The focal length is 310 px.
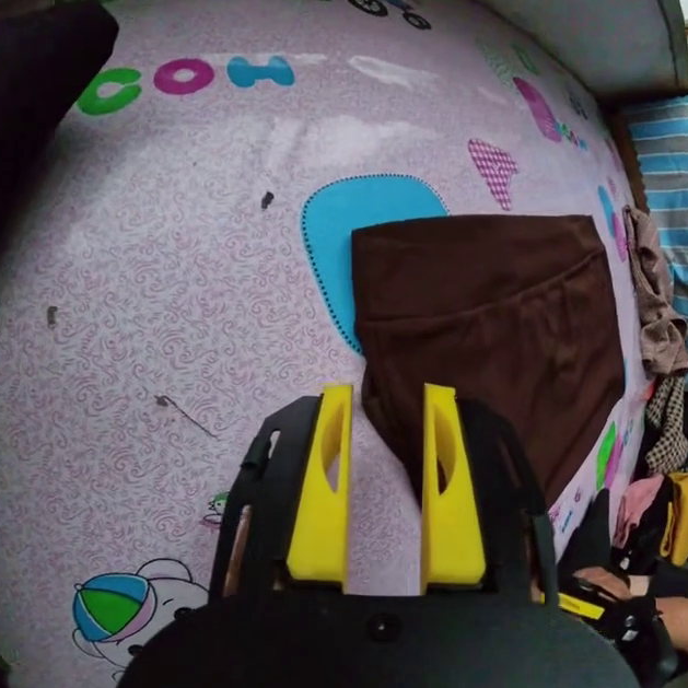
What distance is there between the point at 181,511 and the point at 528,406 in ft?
1.058

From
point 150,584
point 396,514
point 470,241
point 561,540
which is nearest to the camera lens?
point 150,584

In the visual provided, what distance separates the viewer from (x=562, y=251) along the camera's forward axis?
340mm

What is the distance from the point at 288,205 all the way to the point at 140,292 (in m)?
0.099

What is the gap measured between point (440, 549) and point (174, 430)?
0.468ft

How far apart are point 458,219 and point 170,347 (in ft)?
0.774

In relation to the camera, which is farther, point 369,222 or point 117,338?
point 369,222

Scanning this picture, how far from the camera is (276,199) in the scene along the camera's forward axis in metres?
0.179

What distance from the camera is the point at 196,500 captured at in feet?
0.480

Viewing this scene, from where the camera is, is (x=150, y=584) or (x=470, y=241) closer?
(x=150, y=584)

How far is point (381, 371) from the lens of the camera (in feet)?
0.655

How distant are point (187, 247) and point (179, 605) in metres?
0.211

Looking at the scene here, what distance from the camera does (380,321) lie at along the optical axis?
0.659ft

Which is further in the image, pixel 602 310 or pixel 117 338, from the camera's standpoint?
pixel 602 310

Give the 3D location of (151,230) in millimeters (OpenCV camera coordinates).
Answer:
(-104, -64, 146)

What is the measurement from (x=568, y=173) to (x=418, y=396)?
0.521m

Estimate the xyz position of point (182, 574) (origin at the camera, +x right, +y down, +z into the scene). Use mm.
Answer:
(-101, 130, 135)

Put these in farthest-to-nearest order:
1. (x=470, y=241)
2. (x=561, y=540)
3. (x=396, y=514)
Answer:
1. (x=561, y=540)
2. (x=470, y=241)
3. (x=396, y=514)

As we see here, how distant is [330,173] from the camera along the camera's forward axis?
0.197 meters

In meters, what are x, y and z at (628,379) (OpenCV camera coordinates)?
(0.686, 0.056, 0.544)

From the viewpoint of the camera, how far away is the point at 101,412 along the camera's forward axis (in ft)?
0.422

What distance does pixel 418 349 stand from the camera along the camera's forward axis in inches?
8.40

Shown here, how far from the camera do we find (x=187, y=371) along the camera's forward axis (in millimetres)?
152
